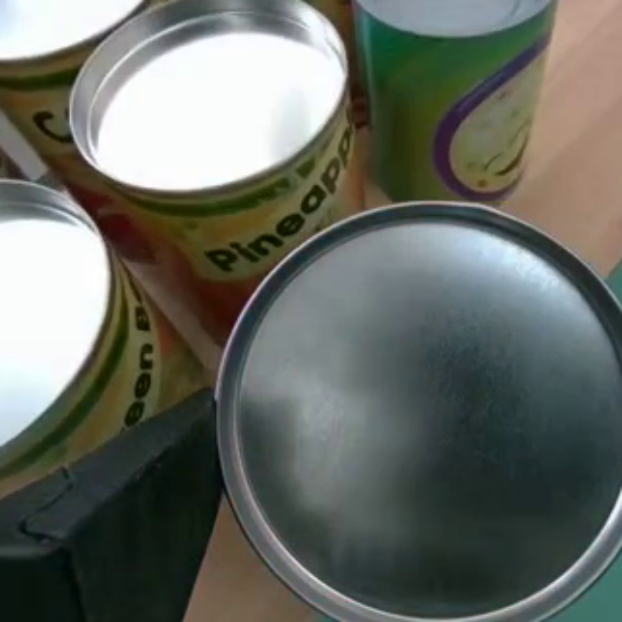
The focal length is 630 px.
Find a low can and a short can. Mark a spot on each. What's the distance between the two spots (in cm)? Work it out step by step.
Low can: at (452, 10), depth ≈ 17.1 cm
Short can: at (24, 10), depth ≈ 16.3 cm
Gap in the image plane ≈ 11.4 cm
Depth gap = 17.1 − 16.3 = 0.8 cm
Distance = √(gap in the image plane² + depth gap²) = √(11.4² + 0.8²) = 11.4 cm
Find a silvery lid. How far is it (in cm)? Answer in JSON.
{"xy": [435, 387], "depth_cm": 9.9}
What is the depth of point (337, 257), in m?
0.109
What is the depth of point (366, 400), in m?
0.099
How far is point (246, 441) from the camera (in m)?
0.098
